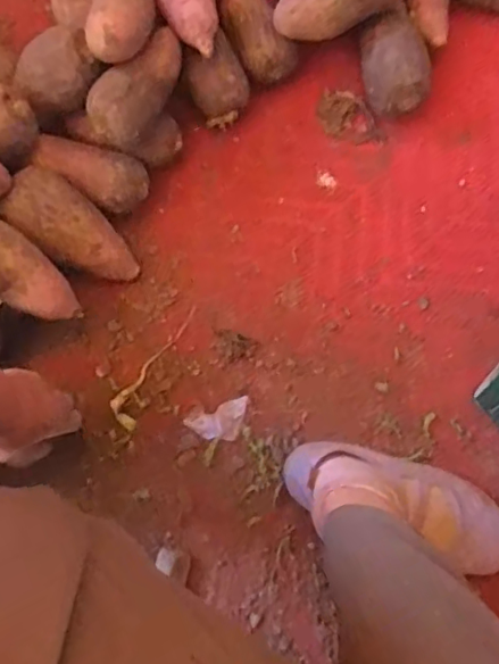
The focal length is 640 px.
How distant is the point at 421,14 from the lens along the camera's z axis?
70.7 centimetres

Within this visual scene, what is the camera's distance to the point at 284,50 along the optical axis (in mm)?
718

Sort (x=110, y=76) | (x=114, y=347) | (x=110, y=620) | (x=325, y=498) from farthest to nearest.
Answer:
(x=114, y=347), (x=110, y=76), (x=325, y=498), (x=110, y=620)

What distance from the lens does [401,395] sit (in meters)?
0.69

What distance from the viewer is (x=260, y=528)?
67.4cm

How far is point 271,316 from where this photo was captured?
715 millimetres

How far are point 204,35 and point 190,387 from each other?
0.38 metres

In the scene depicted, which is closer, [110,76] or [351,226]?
[110,76]

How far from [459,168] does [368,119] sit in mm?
122

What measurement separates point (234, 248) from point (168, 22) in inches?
10.02

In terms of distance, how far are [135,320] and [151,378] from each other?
0.07 m

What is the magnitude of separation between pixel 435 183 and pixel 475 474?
0.33 meters

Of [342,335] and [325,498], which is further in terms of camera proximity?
[342,335]

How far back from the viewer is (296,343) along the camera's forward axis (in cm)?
70.9

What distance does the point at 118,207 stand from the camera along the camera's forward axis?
2.282 ft

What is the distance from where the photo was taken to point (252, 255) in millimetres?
730

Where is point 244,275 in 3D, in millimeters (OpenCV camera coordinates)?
(-5, -65, 726)

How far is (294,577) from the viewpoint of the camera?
0.66 metres

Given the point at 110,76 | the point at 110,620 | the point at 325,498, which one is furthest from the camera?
the point at 110,76

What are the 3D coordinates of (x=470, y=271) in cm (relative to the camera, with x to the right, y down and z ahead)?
(24.8, -6.8, 70.4)

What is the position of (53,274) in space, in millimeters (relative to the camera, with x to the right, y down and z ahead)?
(-192, -57, 630)

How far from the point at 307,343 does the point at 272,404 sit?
0.08m
